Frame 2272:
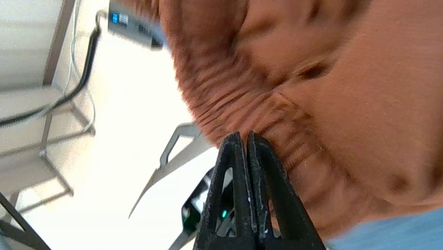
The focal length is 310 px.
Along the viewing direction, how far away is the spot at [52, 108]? roughly 135cm
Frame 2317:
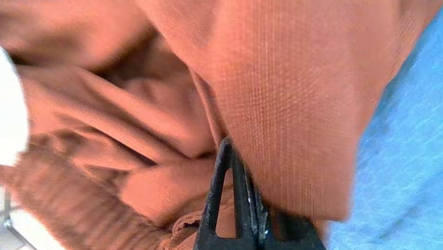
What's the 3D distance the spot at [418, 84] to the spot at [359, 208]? roughly 6cm
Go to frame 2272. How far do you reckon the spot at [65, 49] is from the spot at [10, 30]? roughly 24cm
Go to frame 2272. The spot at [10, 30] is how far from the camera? roughly 112cm
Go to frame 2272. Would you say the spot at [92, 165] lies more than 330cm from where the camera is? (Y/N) N
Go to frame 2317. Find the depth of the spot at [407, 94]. roughly 13cm
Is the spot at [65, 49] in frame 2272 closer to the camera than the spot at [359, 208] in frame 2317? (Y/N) N
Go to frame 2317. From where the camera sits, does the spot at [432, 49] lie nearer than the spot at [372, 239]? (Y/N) Y
